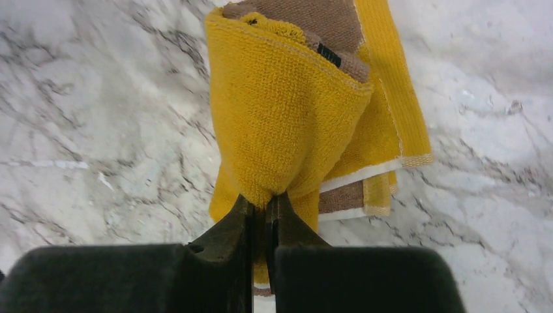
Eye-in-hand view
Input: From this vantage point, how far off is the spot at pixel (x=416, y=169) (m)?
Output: 0.171m
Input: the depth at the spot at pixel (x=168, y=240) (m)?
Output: 0.226m
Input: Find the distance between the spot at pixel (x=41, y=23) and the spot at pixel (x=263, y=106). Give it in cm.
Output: 22.6cm
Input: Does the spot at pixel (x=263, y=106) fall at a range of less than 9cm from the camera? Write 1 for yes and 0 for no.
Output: 0
